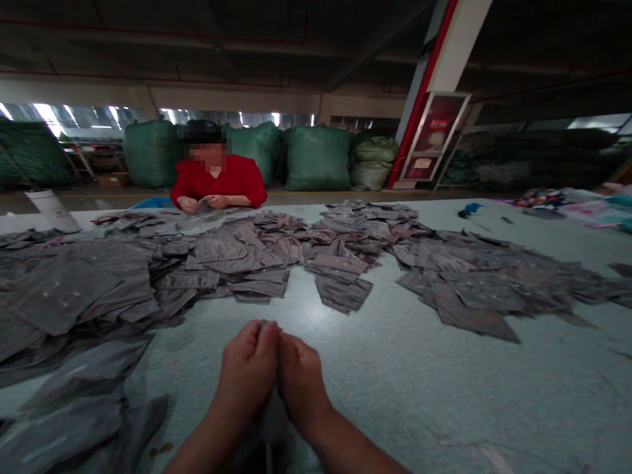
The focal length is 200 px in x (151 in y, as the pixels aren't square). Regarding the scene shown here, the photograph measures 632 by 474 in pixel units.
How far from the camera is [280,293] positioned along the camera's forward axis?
0.493 m

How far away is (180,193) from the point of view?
92.9 centimetres

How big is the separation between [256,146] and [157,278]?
4.049 meters

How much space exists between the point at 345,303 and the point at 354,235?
0.285m

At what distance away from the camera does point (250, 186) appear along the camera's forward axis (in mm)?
1041

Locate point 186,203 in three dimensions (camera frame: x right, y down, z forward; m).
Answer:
(-0.535, -0.182, 0.776)

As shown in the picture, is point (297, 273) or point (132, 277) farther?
point (297, 273)

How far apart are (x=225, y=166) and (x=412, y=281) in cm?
106.1

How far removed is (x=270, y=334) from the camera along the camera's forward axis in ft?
0.808

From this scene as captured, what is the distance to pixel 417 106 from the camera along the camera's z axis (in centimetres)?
371.5

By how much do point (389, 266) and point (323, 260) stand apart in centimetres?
20.7

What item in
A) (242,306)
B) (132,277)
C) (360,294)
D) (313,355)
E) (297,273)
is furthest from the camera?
(297,273)

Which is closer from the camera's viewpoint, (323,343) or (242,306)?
(323,343)

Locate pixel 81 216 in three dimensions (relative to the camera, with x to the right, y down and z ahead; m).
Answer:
(-1.197, -0.139, 0.915)

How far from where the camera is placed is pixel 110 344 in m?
0.317

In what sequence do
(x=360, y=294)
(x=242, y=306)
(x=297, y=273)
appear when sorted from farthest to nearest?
(x=297, y=273)
(x=360, y=294)
(x=242, y=306)

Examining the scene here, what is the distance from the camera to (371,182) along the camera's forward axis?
4931 millimetres

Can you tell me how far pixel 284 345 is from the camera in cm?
24.7

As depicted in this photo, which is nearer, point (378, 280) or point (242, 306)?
point (242, 306)

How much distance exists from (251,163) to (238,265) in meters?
0.845

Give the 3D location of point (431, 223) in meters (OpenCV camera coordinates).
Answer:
(0.558, -0.093, 1.038)

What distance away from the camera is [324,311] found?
46.1cm

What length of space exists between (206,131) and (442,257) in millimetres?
1180
